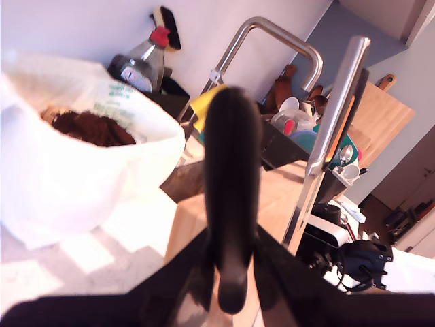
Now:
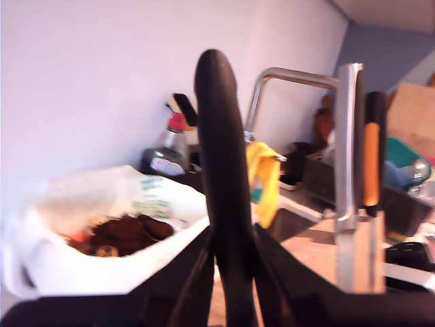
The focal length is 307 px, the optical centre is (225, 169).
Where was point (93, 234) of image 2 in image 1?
[54, 119]
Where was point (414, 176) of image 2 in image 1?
[341, 158]
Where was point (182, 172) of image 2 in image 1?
[150, 90]
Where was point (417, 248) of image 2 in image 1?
[333, 209]
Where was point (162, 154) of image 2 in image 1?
[135, 65]
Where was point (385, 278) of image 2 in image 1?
[307, 224]
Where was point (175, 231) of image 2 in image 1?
[136, 142]
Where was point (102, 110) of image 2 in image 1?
out of view
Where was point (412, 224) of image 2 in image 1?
[325, 195]
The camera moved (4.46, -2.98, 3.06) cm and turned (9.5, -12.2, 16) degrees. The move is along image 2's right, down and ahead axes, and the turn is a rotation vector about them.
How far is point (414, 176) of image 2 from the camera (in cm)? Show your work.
Match in image 1: (341, 158)
Lens distortion: small
Corrected for the turn = (341, 158) rotated by (-9.5, 12.2, -16) degrees = (421, 165)
Disparity in y = 165 − 176 = -11 px
Pixels from centre = 165 − 169 = -4 px
Depth = (focal length × move down − pixels from centre × move ahead) / disparity = (307 × (-2.98) − (-4) × 3.06) / (-11) = (-914.86 − (-12.24)) / (-11) = -902.62 / (-11) = 82.1 cm
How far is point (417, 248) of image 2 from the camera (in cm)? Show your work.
Match in image 1: (333, 209)
Lens distortion: small
Corrected for the turn = (333, 209) rotated by (-9.5, 12.2, -16) degrees = (434, 223)
Disparity in y = 223 − 248 = -25 px
Pixels from centre = 223 − 169 = 54 px
Depth = (focal length × move down − pixels from centre × move ahead) / disparity = (307 × (-2.98) − 54 × 3.06) / (-25) = (-914.86 − 165.24) / (-25) = -1080.1 / (-25) = 43.2 cm
